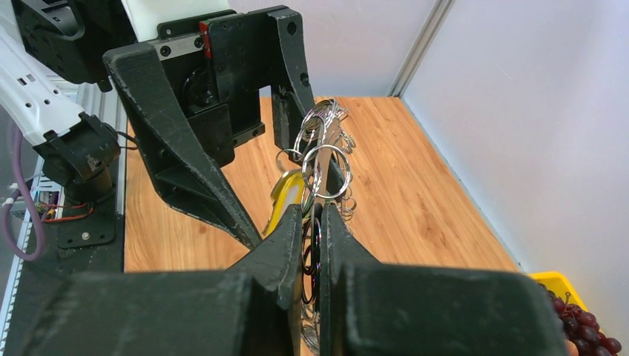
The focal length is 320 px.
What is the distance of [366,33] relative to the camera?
2.613 ft

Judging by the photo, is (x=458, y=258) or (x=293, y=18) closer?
(x=293, y=18)

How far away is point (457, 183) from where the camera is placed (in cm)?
76.6

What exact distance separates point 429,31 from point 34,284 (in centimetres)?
94.6

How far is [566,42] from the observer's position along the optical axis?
559 mm

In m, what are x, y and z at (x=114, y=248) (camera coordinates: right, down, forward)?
(-0.295, 0.109, 0.473)

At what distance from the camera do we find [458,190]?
0.749m

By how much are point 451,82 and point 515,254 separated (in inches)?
16.85

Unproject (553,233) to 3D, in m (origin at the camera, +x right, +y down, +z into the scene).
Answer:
(0.463, 0.109, 0.602)

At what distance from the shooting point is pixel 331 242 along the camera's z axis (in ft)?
0.323

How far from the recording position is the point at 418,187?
2.374 ft

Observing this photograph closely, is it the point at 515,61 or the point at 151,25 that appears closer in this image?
the point at 151,25

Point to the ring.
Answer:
(320, 160)

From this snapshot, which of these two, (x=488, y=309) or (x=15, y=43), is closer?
(x=488, y=309)

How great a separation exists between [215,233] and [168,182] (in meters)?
0.360

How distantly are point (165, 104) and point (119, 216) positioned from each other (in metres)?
0.433

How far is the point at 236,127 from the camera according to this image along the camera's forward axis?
236 millimetres

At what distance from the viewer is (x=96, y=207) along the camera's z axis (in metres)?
0.499
